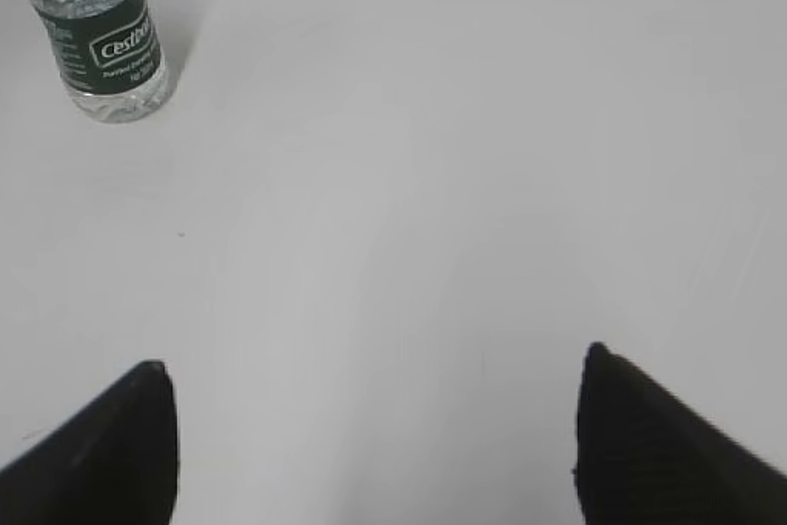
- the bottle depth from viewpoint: 390 mm
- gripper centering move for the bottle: left 139 mm / up 14 mm
